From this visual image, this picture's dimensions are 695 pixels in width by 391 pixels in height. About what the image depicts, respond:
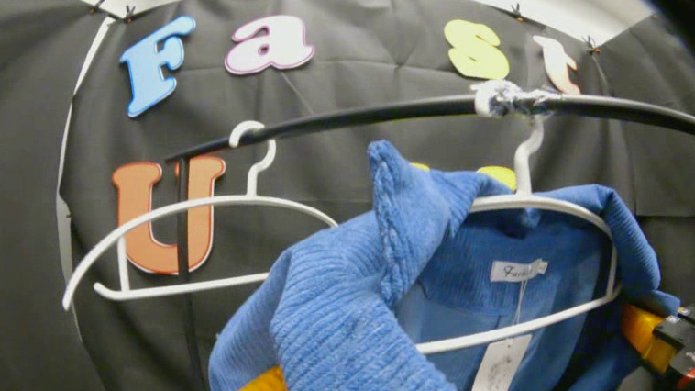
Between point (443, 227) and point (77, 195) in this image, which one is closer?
point (443, 227)

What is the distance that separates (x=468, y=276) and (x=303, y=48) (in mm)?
648

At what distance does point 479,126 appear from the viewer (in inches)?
24.79

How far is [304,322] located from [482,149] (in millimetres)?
654

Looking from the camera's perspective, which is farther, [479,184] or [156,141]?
[156,141]

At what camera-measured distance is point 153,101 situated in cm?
56.1

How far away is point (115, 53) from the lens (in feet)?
1.84

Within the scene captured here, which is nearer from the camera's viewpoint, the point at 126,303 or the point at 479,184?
the point at 479,184

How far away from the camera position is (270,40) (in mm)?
603

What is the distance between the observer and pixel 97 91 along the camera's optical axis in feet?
1.76

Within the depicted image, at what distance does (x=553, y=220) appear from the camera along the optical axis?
187mm

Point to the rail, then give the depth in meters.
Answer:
(369, 114), 0.225 meters

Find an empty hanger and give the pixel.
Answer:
(187,287)

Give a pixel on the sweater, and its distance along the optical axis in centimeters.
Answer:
(369,335), 8.4 centimeters

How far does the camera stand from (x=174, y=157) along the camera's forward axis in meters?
0.37

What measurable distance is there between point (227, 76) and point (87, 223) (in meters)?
0.53

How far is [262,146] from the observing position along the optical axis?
0.59 meters

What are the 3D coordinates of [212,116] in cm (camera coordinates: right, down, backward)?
(-29.0, -20.9, -58.0)

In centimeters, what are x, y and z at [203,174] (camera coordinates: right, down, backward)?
(-29.9, -5.6, -55.9)

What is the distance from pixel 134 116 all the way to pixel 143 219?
563 mm
